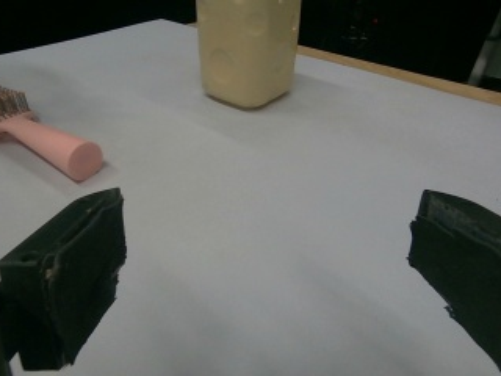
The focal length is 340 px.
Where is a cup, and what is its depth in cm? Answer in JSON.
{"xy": [251, 52], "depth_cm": 30.5}
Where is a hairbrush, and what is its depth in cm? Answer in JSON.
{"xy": [2, 129], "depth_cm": 28.6}
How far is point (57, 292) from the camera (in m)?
0.063
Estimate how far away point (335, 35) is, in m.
1.570
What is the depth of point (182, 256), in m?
0.201
